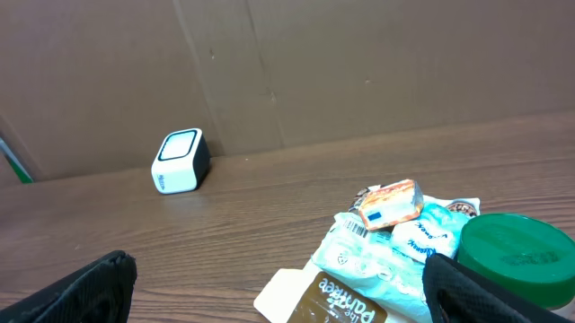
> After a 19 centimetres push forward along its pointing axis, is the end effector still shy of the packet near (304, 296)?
no
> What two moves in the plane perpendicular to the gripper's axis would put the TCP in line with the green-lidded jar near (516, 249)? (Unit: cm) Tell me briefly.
Shift 15.4 centimetres right and 6.4 centimetres down.
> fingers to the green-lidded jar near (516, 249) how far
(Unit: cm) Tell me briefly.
The gap is 18.5 centimetres.
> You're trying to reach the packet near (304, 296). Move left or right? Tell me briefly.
I'd say right.
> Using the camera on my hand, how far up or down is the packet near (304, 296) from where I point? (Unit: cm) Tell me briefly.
The packet near (304, 296) is 15.0 centimetres down.
